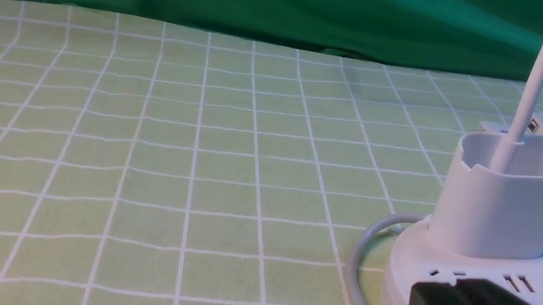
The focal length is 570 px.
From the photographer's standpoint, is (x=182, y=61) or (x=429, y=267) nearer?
(x=429, y=267)

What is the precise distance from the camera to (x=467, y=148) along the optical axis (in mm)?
328

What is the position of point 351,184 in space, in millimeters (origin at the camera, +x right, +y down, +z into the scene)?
(61, 25, 445)

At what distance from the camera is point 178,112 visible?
1.652ft

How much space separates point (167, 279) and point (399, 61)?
413 mm

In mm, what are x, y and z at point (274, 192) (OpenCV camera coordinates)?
(2, 30, 422)

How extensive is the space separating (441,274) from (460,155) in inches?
2.58

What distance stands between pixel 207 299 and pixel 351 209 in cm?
13.9

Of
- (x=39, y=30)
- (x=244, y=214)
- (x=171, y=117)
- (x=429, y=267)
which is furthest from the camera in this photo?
(x=39, y=30)

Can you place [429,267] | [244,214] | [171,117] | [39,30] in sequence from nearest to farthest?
[429,267]
[244,214]
[171,117]
[39,30]

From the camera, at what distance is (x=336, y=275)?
1.169 ft

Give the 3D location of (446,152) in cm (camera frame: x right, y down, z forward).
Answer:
(15.0, 0.1, 50.5)

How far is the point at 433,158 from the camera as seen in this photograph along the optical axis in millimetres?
494

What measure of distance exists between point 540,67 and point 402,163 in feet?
0.556

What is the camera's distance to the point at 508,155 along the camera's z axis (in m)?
0.327

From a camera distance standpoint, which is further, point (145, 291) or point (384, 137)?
point (384, 137)

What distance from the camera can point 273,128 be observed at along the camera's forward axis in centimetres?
50.3

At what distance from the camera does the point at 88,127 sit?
0.464 meters

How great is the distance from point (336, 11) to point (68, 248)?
1.325 ft

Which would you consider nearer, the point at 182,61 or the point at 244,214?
the point at 244,214

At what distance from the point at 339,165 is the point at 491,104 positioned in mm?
221

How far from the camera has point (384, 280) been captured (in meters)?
0.339

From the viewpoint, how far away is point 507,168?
0.330 meters
